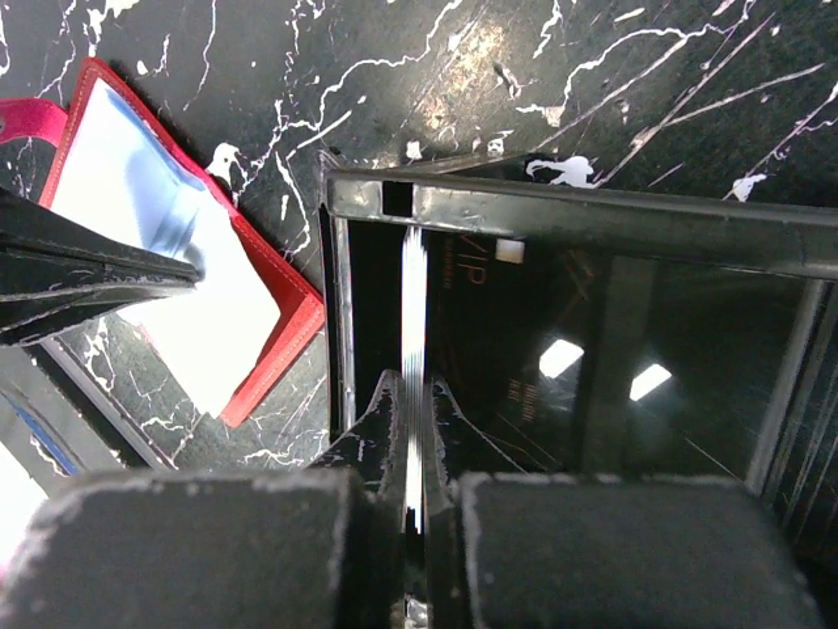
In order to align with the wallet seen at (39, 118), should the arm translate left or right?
I'd say left.
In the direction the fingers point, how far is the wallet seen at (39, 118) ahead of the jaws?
148 millimeters from the fingertips.
